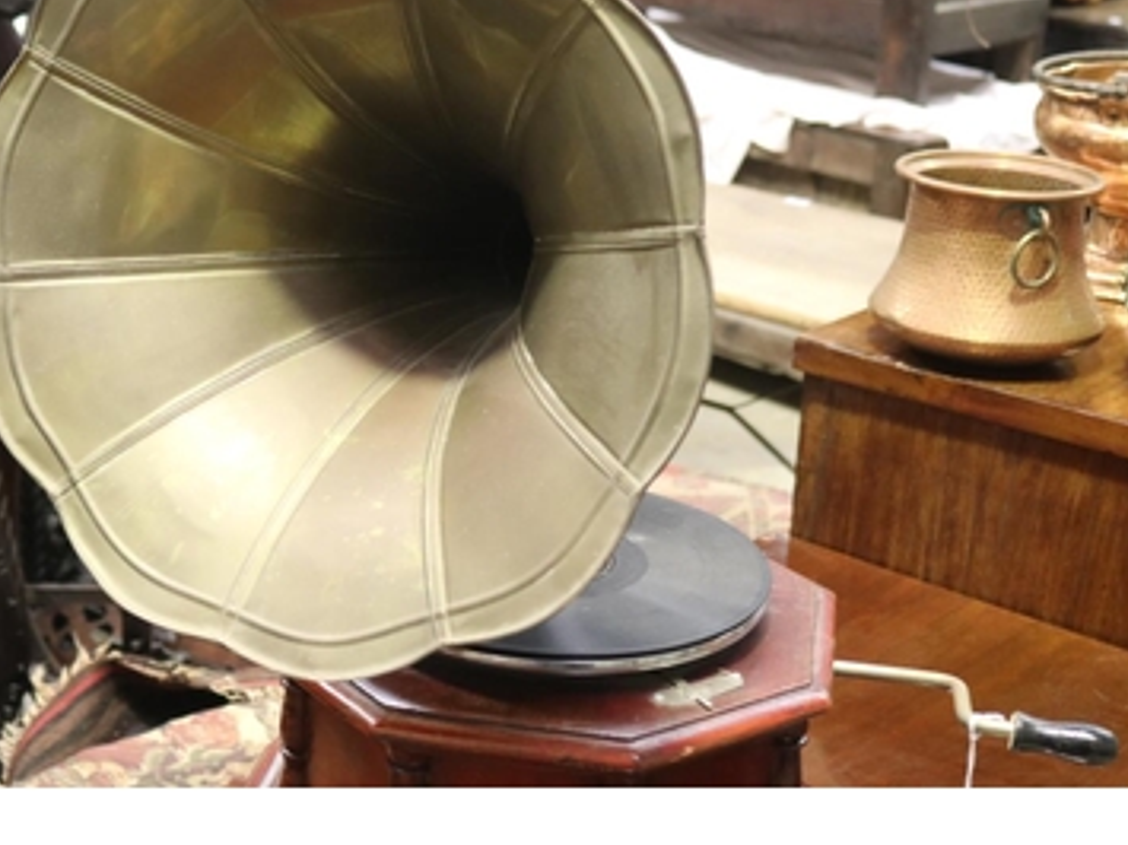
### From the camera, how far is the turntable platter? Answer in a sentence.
The turntable platter sits about 5.9 ft away.

